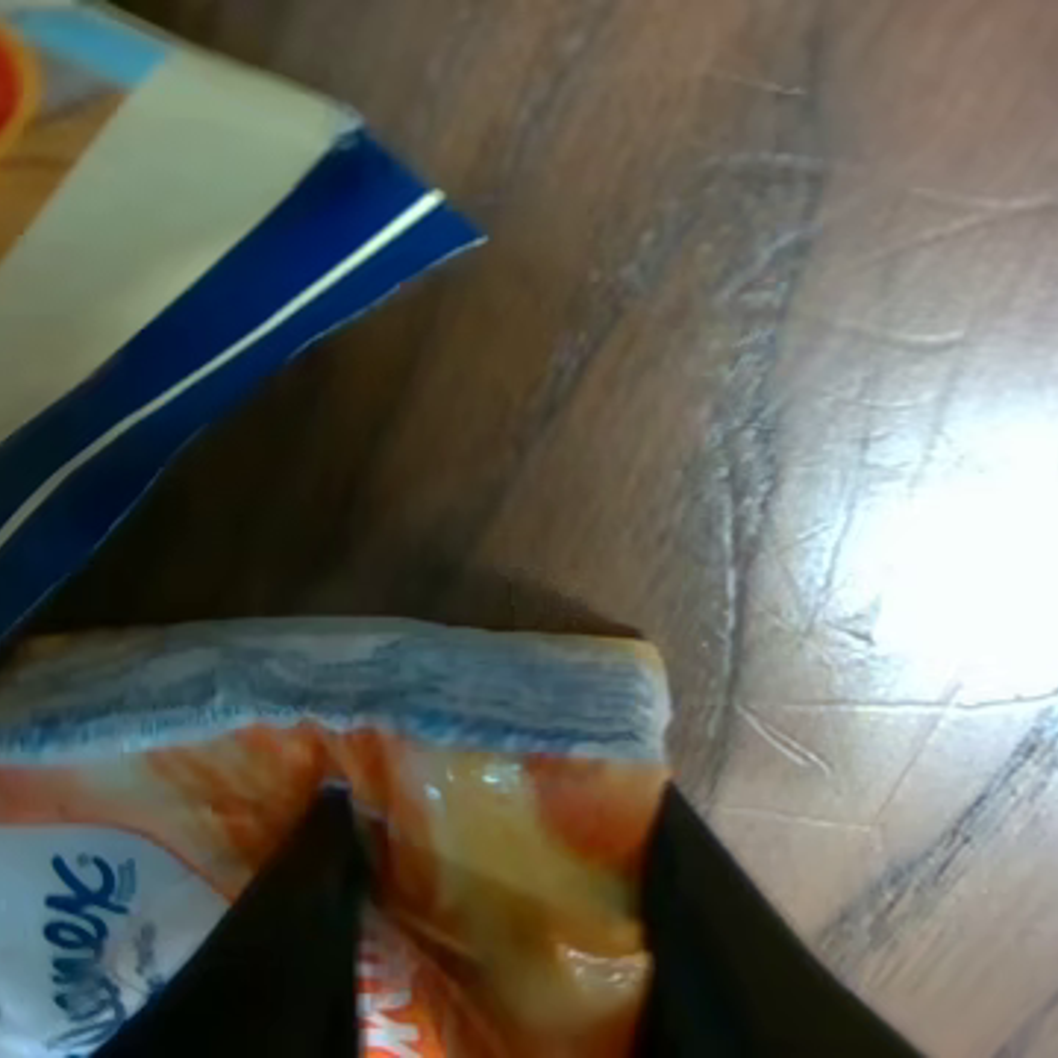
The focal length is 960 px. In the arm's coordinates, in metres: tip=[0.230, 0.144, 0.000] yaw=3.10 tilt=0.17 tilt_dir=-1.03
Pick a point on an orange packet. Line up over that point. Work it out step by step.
Orange packet: at (495, 733)
Going straight down, the gripper lands at: (483, 874)
Offset right in the image ≈ 0.002 m
Offset up in the image ≈ 0.021 m
Image right, in the arm's axes = (cos(yaw), sin(yaw)) = (cos(3.10), sin(3.10)) = (-0.999, 0.042)
Image up, in the arm's axes = (-sin(yaw), cos(yaw)) = (-0.042, -0.999)
Move = offset right × image right + offset up × image up = 0.002 × (-0.999, 0.042) + 0.021 × (-0.042, -0.999) = (-0.003, -0.021) m
Goal = tip + move = (0.230, 0.144) + (-0.003, -0.021) = (0.227, 0.123) m
Length of the move = √((-0.003)² + (-0.021)²) = 0.021 m
Already lined up (within 0.02 m)? 0.021 ≥ 0.02, so no
